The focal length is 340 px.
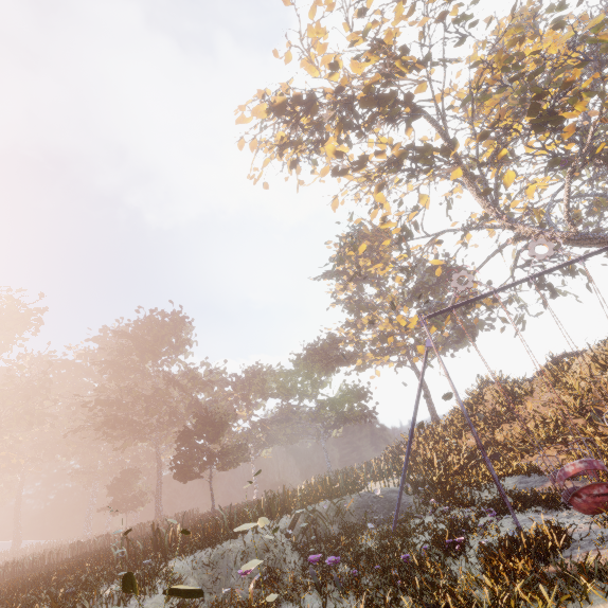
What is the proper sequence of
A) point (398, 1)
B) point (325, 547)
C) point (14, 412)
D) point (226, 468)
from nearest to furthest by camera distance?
point (325, 547)
point (398, 1)
point (226, 468)
point (14, 412)

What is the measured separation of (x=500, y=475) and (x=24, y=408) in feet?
179

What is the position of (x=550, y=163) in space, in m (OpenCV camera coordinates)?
(13.78, -7.87, 19.52)

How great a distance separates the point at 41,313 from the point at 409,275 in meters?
54.8

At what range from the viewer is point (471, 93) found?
19.3 m

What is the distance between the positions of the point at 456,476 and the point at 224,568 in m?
11.0

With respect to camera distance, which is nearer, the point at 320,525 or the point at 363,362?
the point at 320,525

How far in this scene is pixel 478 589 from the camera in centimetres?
579

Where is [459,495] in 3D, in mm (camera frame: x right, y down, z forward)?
(5674, 7030, 12686)

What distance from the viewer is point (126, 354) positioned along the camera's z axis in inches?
1780

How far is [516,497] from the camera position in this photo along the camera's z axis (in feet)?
35.7

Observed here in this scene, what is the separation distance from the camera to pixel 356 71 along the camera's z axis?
824 inches

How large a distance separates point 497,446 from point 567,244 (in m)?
12.9

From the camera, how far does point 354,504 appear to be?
1458cm

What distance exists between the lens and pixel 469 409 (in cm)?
2390

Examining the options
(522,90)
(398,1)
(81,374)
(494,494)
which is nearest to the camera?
(494,494)

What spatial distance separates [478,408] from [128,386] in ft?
143

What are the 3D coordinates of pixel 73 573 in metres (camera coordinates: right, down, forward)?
(-8.05, 9.40, 11.55)

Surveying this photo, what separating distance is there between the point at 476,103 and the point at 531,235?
29.6 feet

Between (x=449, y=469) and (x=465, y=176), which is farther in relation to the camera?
(x=465, y=176)

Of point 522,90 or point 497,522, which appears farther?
point 522,90

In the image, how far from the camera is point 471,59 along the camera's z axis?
23.8m

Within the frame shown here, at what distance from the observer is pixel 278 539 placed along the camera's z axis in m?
10.5
